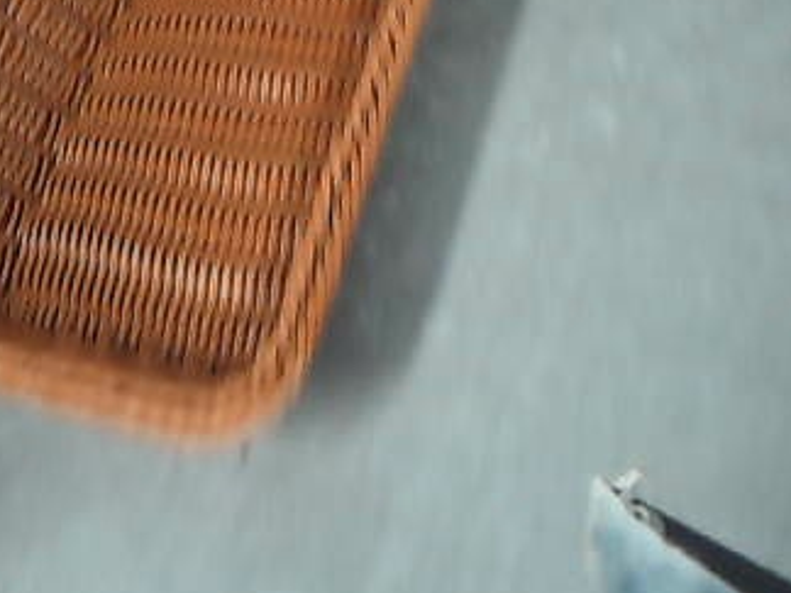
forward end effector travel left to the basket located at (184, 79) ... 0.36 meters
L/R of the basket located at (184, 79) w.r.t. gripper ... Left
